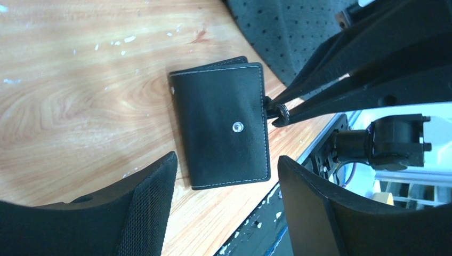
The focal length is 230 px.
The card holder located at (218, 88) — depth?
The camera is 7.4 in from the card holder located at (218, 88).
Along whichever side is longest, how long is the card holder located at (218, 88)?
Roughly 4.1 in.
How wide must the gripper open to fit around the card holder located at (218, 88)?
Roughly 2.9 in.
